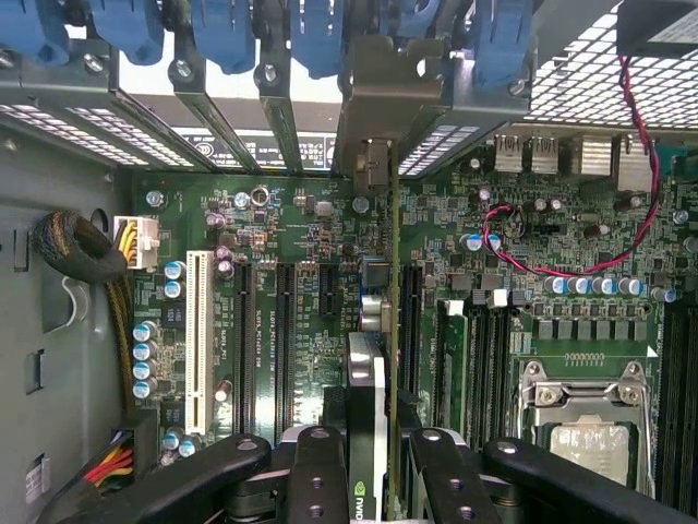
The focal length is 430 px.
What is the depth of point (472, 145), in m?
0.148
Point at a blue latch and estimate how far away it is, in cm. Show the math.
Location: (219, 32)
Edges: (194, 38), (253, 34)
Span in the image = √((253 − 194)² + (38 − 34)²) = 59 px
Real span ≈ 1.3 cm
Depth = focal length × real span / span in the image = 430 × 1.3 / 59 = 9.5 cm
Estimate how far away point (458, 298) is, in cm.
21.8
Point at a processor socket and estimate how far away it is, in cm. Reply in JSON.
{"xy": [590, 438], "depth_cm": 22.0}
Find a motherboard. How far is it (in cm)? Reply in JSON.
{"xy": [295, 217], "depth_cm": 21.3}
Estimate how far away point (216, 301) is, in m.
0.209
